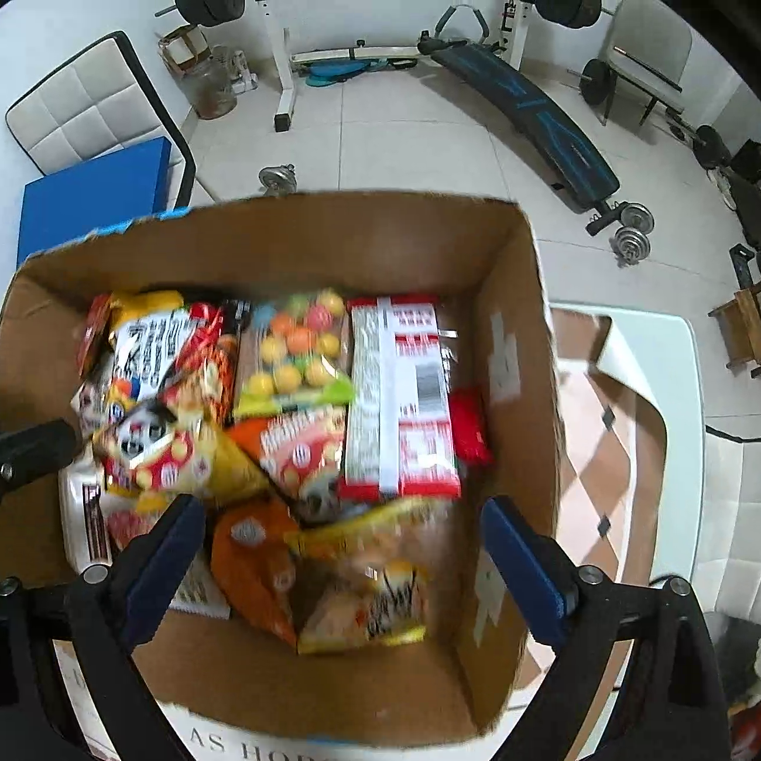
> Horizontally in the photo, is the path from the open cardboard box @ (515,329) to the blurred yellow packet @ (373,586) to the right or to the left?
left
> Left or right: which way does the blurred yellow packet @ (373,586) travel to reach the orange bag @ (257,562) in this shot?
left
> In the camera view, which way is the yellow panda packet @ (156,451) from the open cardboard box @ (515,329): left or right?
left
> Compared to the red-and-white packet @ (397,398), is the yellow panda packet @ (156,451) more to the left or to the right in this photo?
left
